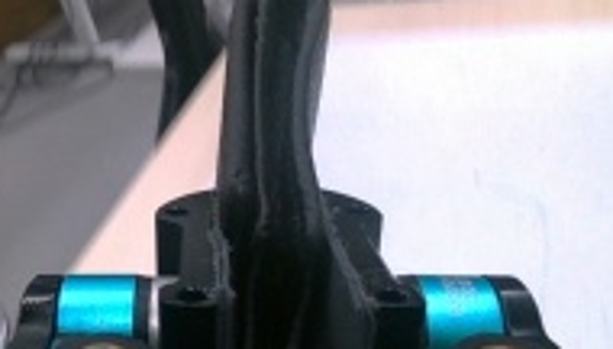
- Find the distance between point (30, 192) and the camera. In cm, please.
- 171.1cm
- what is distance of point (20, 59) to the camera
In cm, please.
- 235.7cm
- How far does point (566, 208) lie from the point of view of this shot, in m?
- 0.391m
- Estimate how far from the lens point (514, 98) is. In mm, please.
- 483mm
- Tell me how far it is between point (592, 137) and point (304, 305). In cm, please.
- 38.2cm
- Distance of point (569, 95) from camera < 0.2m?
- no
